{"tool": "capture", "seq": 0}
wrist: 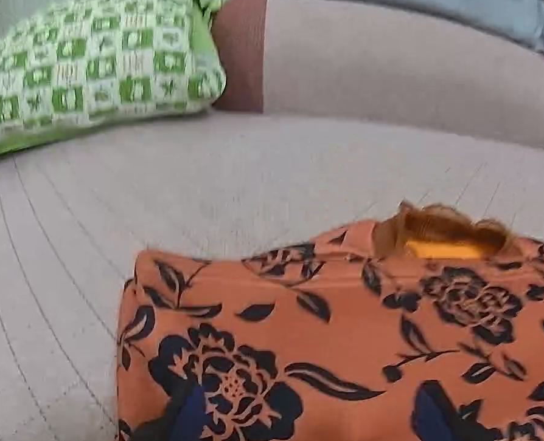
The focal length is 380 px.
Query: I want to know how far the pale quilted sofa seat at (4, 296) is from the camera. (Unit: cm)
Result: 24.2 centimetres.
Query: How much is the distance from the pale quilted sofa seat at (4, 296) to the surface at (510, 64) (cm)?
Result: 87.2 centimetres.
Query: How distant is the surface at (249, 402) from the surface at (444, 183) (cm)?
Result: 36.9 centimetres.
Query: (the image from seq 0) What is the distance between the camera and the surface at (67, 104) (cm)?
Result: 44.1 centimetres.
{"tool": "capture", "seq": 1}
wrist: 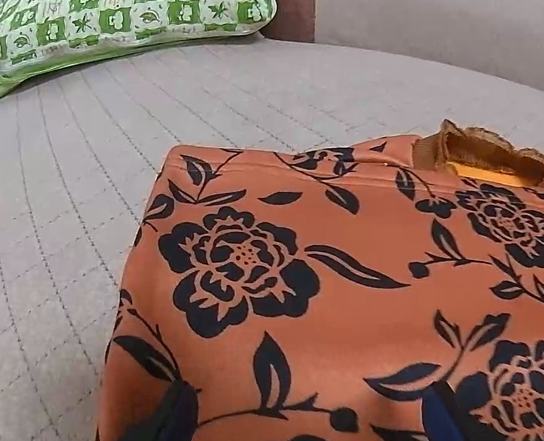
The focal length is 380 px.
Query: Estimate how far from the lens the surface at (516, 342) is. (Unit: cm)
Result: 14.0 centimetres.
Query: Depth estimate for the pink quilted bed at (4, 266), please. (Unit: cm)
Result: 20.9 centimetres.
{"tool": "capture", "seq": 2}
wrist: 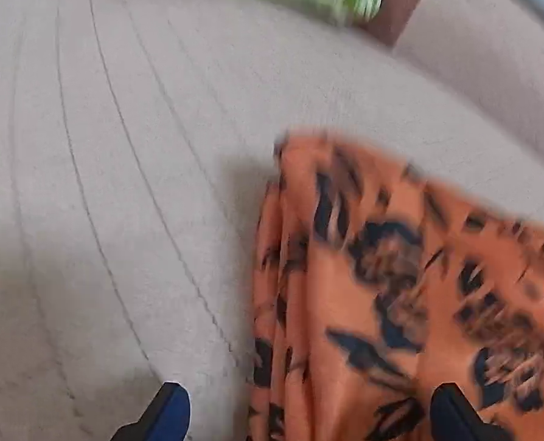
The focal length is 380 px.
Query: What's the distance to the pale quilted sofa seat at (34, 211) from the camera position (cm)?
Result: 15.2 centimetres.
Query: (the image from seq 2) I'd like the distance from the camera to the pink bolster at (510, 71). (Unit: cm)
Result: 49.7 centimetres.
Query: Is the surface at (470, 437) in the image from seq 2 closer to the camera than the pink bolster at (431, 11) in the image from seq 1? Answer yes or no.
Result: Yes.
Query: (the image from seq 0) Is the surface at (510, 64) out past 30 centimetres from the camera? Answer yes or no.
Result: Yes.
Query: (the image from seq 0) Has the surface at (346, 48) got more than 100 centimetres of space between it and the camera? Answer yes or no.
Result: No.
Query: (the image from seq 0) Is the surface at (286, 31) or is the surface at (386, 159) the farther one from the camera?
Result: The surface at (286, 31).
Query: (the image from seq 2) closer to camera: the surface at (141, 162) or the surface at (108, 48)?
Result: The surface at (141, 162).
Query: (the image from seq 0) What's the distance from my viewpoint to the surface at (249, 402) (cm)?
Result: 16.2 centimetres.
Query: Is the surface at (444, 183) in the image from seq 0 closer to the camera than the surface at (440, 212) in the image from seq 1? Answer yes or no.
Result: No.
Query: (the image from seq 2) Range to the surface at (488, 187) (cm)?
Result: 34.5 centimetres.
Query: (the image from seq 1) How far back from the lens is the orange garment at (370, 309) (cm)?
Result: 15.8 centimetres.
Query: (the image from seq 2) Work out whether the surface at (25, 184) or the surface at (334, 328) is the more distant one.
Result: The surface at (25, 184).
